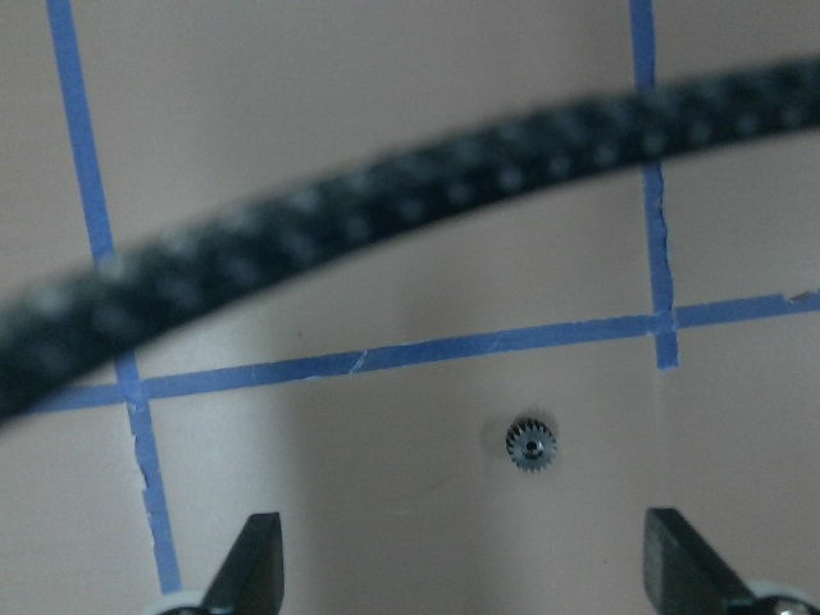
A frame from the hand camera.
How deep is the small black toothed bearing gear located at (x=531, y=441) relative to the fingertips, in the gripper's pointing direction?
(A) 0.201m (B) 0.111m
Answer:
B
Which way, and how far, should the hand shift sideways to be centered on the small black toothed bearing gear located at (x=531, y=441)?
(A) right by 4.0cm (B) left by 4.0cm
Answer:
A
